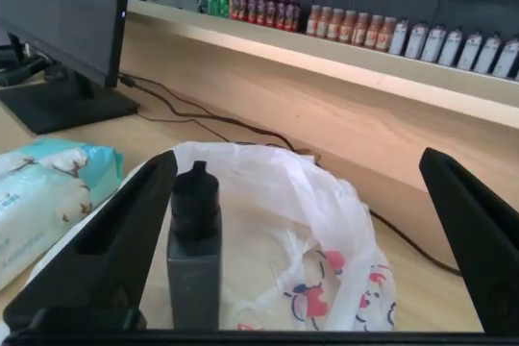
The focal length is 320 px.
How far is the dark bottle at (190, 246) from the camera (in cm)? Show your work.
Physical span: about 2.7 cm
Edge pixels: (168, 246), (220, 246)
Span in pixels = 220 - 168 = 52 px
Depth = focal length * physical span / span in pixels = 320 * 2.7 / 52 = 16.6 cm
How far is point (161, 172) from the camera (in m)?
0.110
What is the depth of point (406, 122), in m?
0.446
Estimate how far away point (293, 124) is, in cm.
56.5
